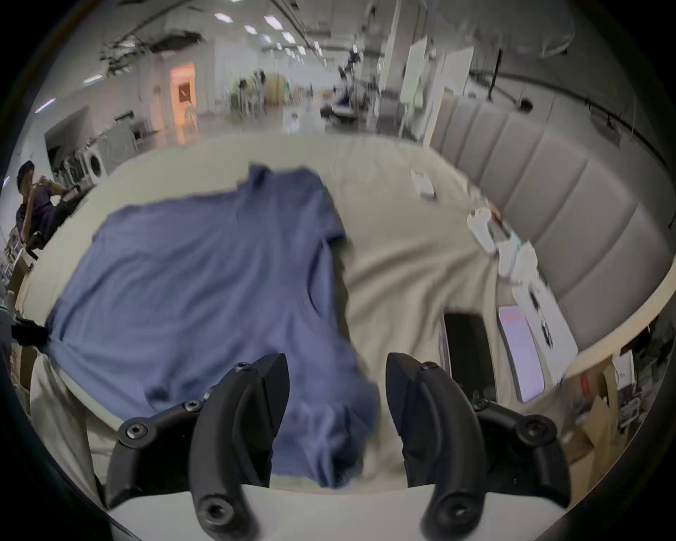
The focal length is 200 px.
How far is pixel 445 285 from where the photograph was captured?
25.7 centimetres

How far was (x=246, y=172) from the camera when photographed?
369mm

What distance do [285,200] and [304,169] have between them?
0.11 metres

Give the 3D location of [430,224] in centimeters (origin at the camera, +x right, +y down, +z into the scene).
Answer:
(16.6, -8.4, 32.8)

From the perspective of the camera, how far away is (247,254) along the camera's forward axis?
0.25m

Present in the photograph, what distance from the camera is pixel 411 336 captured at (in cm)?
21.2

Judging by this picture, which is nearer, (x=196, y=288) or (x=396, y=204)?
(x=196, y=288)

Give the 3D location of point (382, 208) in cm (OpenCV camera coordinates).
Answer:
(7.8, -11.0, 33.5)

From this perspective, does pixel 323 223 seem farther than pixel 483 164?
No

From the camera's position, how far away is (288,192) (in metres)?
0.33

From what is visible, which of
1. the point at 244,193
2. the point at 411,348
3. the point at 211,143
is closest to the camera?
the point at 411,348

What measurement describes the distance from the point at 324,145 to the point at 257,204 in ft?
1.00

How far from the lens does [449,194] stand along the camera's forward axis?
0.41 meters

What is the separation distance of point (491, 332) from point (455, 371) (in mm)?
98

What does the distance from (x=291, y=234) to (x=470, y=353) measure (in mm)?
286

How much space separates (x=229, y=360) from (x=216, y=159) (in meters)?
0.49

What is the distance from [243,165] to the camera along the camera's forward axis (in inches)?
15.31

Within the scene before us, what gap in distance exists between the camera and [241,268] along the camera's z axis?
23.9 centimetres

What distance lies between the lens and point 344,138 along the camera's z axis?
1.736 feet

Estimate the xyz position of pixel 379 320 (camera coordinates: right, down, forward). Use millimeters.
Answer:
(48, 57, 223)

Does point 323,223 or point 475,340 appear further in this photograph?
point 323,223

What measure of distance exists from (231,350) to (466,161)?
863 mm

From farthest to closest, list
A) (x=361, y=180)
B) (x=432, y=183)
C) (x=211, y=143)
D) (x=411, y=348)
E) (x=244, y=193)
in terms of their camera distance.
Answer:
(x=211, y=143), (x=432, y=183), (x=361, y=180), (x=244, y=193), (x=411, y=348)
